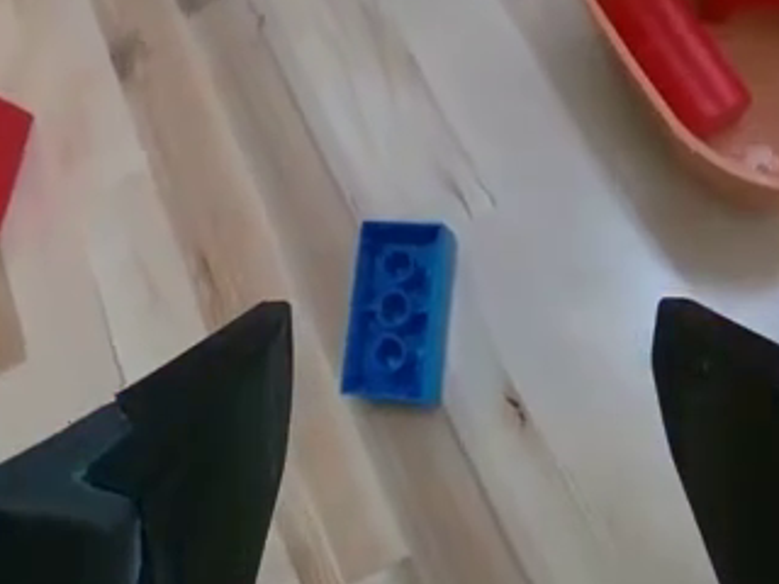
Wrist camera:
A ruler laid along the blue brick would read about 2.6 in.
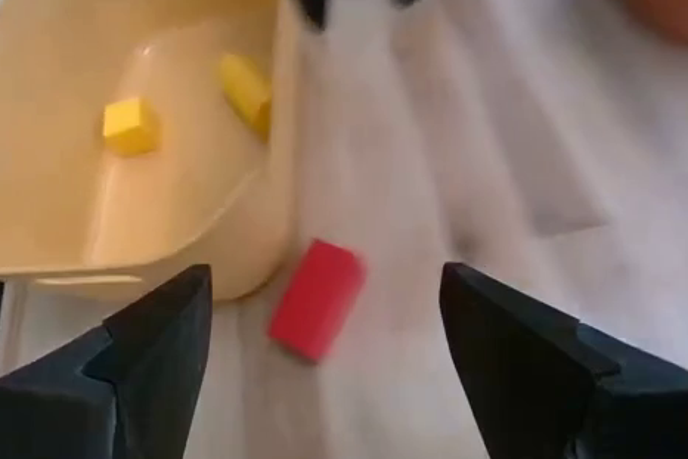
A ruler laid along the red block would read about 2.4 in.
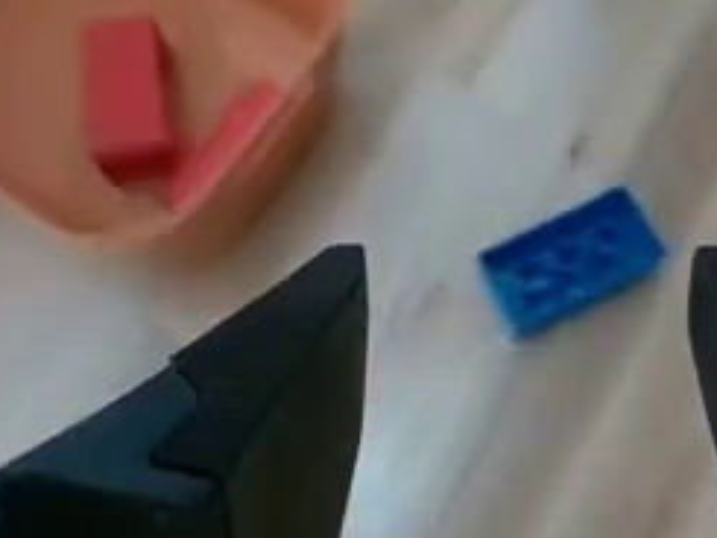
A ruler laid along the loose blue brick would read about 2.7 in.
